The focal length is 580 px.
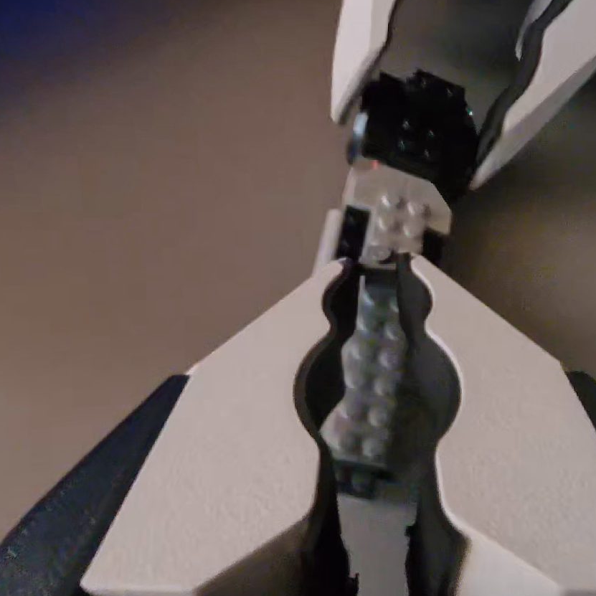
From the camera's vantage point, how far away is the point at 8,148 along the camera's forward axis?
0.188 metres

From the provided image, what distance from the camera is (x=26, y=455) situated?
0.154m

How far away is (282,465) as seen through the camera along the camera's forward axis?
0.259 ft

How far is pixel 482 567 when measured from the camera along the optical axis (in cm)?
6.4

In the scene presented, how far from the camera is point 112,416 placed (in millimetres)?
159
